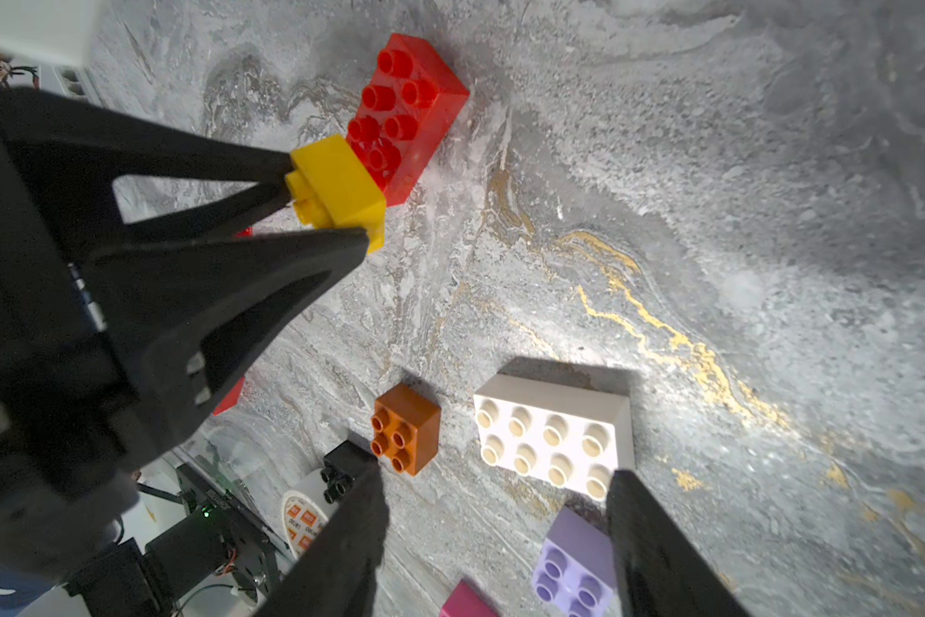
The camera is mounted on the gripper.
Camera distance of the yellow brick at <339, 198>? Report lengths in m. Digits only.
0.150
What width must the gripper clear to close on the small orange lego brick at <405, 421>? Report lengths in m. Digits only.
0.040
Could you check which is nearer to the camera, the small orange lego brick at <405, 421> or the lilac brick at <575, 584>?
lilac brick
